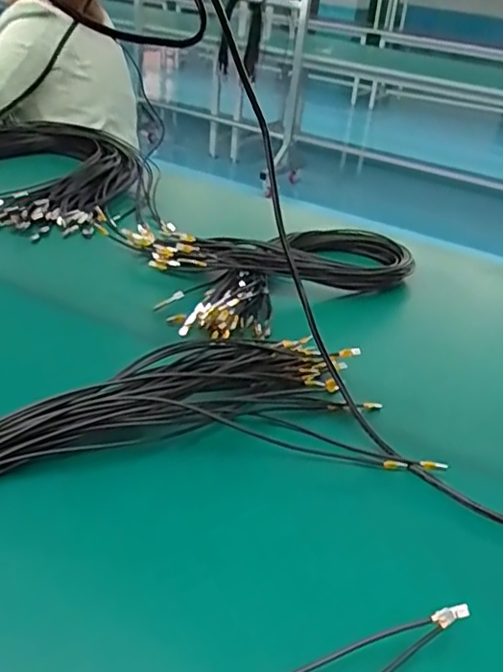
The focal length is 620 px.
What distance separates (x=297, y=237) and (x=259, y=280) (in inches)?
7.58

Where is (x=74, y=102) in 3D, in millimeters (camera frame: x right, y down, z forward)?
(-463, -611, 1647)

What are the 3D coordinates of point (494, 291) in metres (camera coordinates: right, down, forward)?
(0.420, -0.076, 1.044)

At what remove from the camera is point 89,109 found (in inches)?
67.38

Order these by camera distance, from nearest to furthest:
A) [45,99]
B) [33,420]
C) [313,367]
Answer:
[33,420] → [313,367] → [45,99]

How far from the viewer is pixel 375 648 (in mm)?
410

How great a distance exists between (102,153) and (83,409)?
90.8cm

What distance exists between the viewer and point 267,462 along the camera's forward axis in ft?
1.932

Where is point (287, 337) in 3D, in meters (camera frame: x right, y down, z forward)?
(0.045, 0.003, 0.761)

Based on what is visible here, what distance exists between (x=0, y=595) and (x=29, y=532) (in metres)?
0.054

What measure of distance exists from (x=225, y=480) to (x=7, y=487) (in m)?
0.188

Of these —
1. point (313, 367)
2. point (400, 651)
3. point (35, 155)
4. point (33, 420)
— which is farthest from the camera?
point (35, 155)

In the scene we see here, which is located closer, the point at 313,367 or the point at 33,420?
the point at 33,420

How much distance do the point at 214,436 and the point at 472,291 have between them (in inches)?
24.63

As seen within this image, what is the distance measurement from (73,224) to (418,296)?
58.5 cm

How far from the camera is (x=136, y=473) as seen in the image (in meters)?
0.566

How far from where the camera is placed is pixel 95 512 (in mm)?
549

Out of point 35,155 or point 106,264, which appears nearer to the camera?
point 106,264

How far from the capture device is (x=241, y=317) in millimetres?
782

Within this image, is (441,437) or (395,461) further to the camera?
(441,437)

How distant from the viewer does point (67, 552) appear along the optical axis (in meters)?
0.537

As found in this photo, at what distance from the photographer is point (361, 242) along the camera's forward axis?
3.406 ft

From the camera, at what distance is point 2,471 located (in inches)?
20.92
